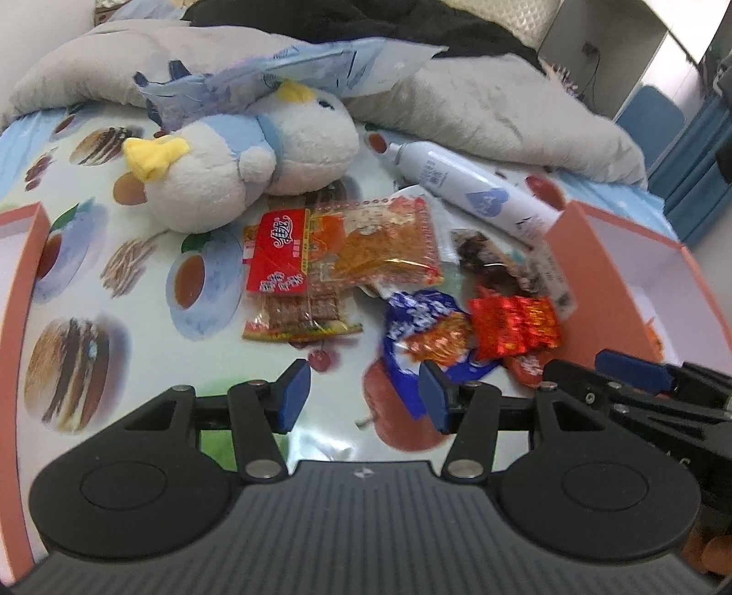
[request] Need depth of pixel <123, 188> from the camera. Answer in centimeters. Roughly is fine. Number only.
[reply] 30
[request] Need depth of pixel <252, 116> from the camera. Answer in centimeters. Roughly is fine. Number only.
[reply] 27
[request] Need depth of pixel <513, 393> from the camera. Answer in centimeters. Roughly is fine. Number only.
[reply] 28
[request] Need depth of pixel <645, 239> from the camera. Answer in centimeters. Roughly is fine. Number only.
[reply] 36
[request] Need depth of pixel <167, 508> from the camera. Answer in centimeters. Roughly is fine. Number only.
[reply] 4
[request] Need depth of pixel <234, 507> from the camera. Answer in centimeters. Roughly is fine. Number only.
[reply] 5
